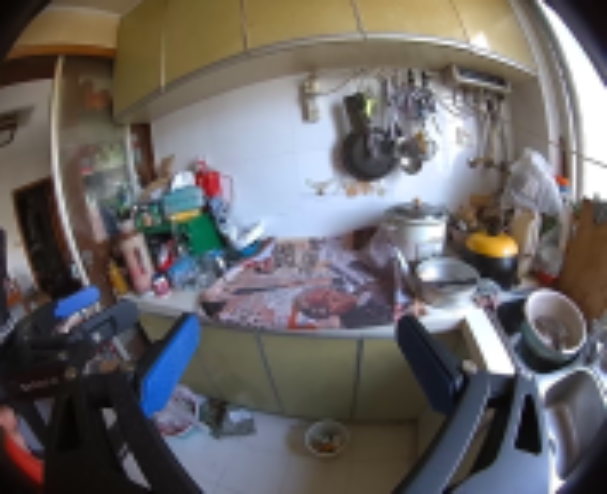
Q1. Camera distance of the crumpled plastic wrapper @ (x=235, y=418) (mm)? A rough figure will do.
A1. 956

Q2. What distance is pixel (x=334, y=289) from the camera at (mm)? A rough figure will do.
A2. 773

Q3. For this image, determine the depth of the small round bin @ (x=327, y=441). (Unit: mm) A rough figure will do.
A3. 772

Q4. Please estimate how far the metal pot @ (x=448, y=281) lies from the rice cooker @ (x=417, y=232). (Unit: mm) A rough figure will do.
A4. 198

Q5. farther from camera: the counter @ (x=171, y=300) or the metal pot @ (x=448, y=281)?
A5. counter

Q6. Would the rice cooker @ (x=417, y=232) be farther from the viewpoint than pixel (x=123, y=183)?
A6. no

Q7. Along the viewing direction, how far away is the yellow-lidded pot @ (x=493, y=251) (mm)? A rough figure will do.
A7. 572

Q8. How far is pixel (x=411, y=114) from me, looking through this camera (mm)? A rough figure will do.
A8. 738

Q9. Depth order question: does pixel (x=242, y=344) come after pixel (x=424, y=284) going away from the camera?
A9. yes

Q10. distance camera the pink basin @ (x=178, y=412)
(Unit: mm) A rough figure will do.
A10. 870

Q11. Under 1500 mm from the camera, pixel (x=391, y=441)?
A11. yes

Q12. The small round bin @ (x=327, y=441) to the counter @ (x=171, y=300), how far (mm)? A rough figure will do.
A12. 895

